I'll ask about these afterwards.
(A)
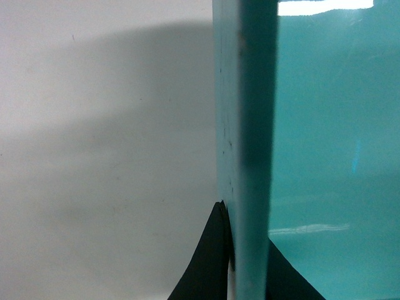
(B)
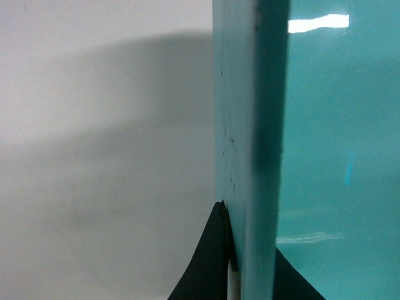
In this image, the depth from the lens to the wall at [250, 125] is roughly 5 centimeters.
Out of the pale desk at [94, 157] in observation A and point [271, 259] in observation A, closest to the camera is point [271, 259] in observation A.
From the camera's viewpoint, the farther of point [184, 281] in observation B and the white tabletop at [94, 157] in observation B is the white tabletop at [94, 157] in observation B.
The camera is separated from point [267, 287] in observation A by 6 centimeters.
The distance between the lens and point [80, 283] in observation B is 22 centimeters.
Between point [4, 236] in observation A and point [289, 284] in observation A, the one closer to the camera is point [289, 284] in observation A.
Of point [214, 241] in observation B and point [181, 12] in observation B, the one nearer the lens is point [214, 241] in observation B.
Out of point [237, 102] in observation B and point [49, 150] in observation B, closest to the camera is point [237, 102] in observation B.
